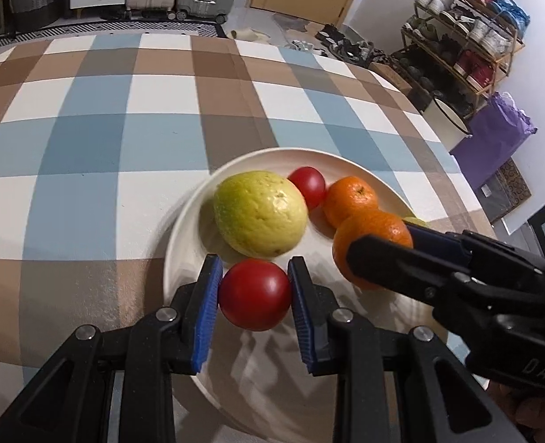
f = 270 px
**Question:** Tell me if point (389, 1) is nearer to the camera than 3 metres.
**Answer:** yes

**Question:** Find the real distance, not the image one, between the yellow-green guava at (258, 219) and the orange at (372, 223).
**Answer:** I get 64 millimetres.

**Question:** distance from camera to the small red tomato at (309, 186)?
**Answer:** 204 millimetres, roughly.

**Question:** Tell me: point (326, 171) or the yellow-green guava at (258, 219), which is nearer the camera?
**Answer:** Closer: the yellow-green guava at (258, 219)

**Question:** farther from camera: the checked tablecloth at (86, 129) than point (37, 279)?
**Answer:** yes

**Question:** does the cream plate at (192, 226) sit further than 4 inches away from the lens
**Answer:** yes

